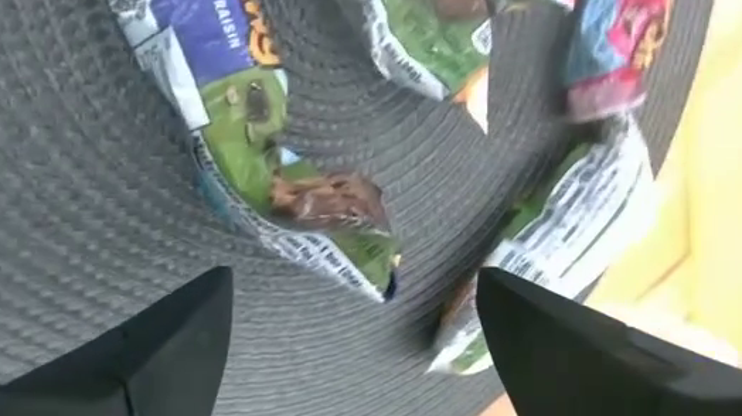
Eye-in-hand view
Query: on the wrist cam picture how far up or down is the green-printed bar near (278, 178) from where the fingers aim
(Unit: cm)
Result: up 2.8 cm
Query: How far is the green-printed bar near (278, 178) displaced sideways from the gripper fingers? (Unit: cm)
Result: left 1.7 cm
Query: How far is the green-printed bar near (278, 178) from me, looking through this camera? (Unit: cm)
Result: 10.3 cm
